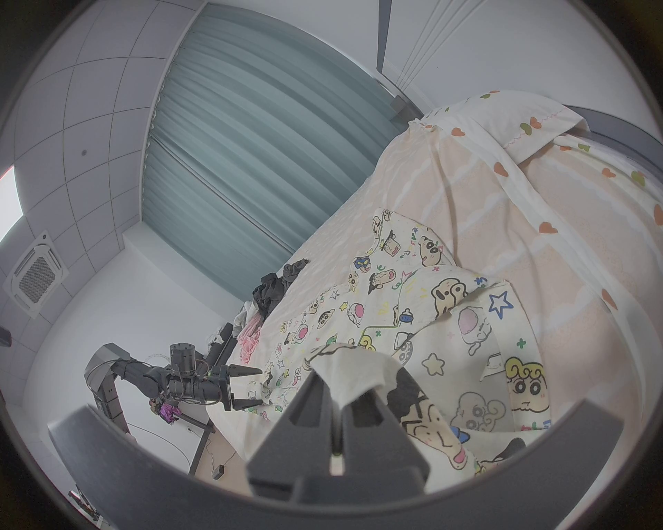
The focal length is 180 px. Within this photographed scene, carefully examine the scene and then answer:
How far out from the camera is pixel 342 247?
2.074 ft

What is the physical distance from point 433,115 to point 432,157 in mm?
404

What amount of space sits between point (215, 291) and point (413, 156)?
10.116 ft

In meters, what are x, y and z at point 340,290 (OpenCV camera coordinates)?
(0.022, 0.058, 0.415)

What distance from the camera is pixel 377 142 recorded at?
1273mm

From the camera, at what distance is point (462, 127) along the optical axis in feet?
0.666

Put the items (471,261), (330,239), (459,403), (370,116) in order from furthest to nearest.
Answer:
(370,116) > (330,239) > (471,261) > (459,403)

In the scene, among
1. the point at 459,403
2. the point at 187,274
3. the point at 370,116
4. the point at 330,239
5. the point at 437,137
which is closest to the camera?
the point at 459,403

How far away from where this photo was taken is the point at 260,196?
164.2cm

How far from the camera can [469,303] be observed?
0.148m

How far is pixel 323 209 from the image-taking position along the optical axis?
1638 millimetres

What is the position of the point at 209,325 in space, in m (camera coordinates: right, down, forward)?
(-1.878, 0.930, 2.340)

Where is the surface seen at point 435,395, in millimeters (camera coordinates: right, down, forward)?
(91, 113, 120)

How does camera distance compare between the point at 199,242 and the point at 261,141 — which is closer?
the point at 261,141

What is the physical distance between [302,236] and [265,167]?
772 mm

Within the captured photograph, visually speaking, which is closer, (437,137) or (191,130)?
(437,137)

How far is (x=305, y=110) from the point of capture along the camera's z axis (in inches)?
44.50

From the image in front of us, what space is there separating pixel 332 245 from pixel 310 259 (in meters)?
0.239

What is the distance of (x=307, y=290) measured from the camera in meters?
0.660

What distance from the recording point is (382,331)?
21.9 centimetres

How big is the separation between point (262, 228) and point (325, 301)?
1.690m

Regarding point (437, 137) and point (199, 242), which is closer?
point (437, 137)

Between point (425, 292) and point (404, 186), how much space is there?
218 mm
